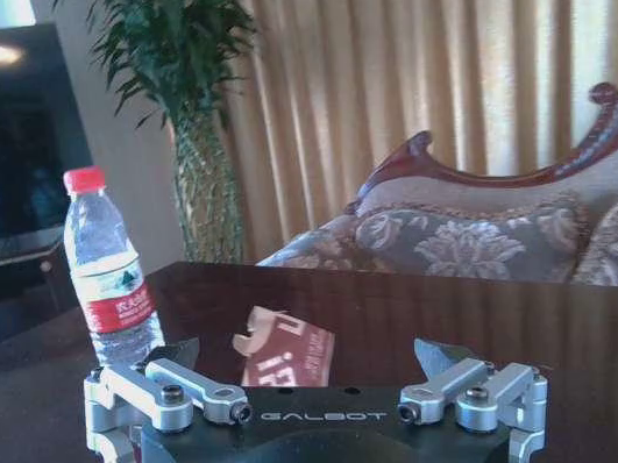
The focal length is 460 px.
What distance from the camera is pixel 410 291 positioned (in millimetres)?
551

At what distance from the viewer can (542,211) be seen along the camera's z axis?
4.572 ft

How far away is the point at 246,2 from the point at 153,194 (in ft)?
4.179

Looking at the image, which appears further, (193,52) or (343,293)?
(193,52)

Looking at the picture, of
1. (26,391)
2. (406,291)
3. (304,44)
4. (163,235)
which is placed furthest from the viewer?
(163,235)

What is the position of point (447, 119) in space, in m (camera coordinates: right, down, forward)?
(0.651, -0.529, 2.191)

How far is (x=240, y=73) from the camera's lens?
2677 mm

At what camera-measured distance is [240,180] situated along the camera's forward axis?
2.877 metres

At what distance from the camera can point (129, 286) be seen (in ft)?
1.335

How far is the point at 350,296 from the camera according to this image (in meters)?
0.566

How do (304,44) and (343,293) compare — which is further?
(304,44)

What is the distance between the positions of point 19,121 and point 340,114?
1.585 meters

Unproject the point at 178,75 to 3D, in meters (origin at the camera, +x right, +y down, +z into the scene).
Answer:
(-0.556, -0.668, 1.929)

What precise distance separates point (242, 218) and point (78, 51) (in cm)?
132.9

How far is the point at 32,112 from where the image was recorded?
211.1cm

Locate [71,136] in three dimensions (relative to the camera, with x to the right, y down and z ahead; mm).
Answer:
(-1172, -469, 2194)

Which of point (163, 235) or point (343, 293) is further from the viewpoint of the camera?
point (163, 235)

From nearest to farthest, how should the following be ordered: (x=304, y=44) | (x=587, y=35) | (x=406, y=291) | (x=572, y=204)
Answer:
(x=406, y=291)
(x=572, y=204)
(x=587, y=35)
(x=304, y=44)

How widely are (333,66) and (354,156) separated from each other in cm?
47.6

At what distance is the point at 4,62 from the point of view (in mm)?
2041

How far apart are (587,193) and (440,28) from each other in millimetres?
1067

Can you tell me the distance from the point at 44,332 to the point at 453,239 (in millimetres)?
1207

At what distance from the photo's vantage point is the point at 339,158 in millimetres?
2546
